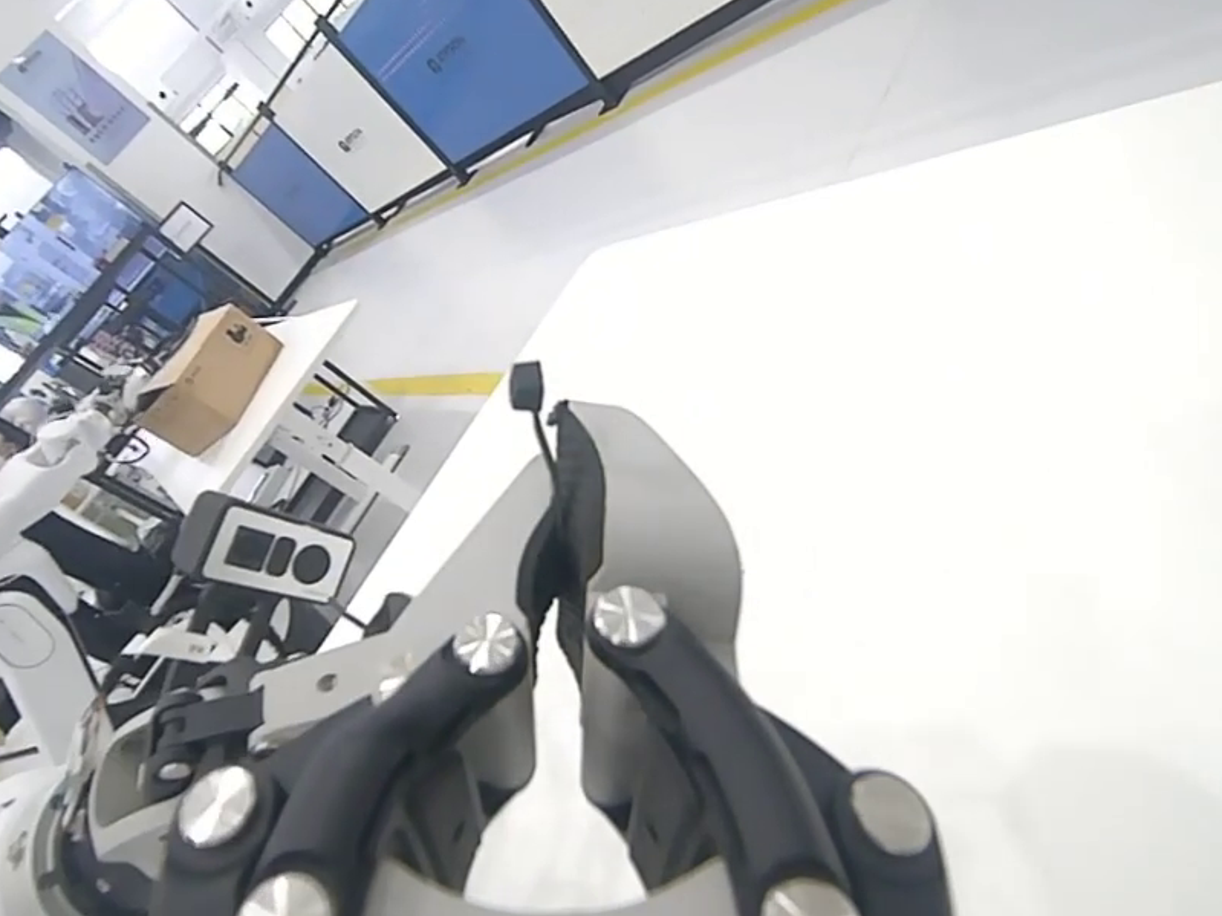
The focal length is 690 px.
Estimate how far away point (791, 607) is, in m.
0.332
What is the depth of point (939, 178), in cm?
42.6
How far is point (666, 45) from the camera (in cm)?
273.5
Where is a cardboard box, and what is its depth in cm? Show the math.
Position in the image: (211, 380)
Endpoints: (165, 440), (255, 320)
Size in pixels = sqrt((255 - 165)^2 + (440 - 320)^2) = 150 px
Physical size: about 36.7 cm
Distance from the camera = focal length * physical size / size in pixels = 690 * 36.7 / 150 = 168.8 cm
